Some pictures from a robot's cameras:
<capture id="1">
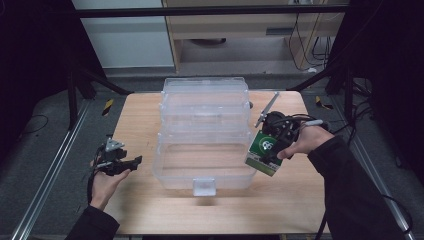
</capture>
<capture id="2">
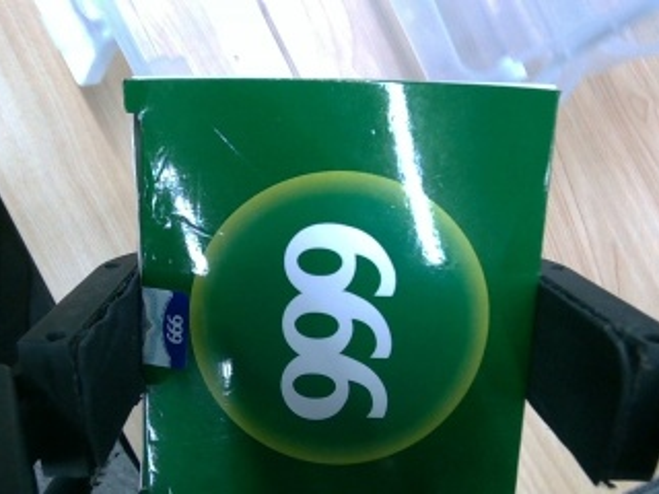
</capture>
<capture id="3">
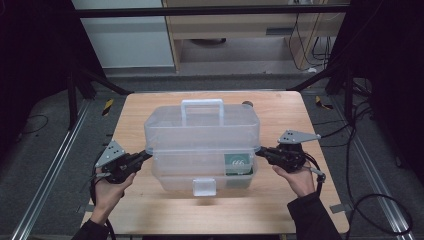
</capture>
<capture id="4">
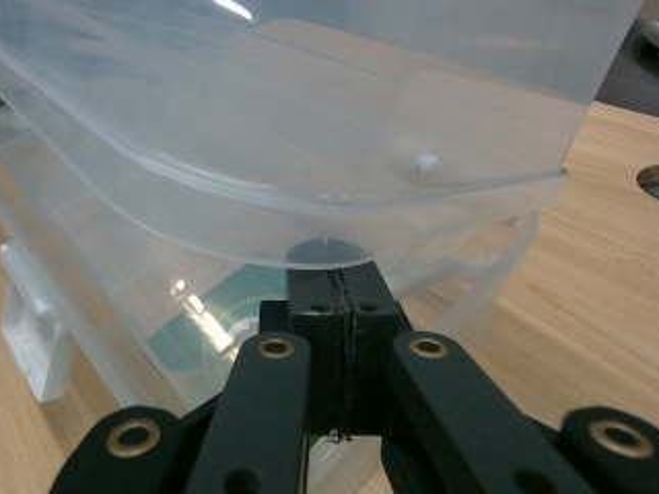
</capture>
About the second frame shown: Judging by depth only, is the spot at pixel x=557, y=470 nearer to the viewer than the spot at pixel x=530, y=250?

no

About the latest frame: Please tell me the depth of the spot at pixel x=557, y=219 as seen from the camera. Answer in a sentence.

I'd say 0.342 m.

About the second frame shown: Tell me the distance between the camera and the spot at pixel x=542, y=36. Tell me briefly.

0.317 m from the camera.

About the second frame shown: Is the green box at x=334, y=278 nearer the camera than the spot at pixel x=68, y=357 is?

no

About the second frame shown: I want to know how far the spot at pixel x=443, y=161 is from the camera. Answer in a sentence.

I'd estimate 0.079 m.

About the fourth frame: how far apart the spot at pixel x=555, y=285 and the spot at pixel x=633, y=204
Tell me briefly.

Around 0.105 m.

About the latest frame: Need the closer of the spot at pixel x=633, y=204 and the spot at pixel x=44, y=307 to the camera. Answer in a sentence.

The spot at pixel x=44, y=307 is closer to the camera.

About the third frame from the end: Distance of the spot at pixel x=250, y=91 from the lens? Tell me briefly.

Close to 0.075 m.

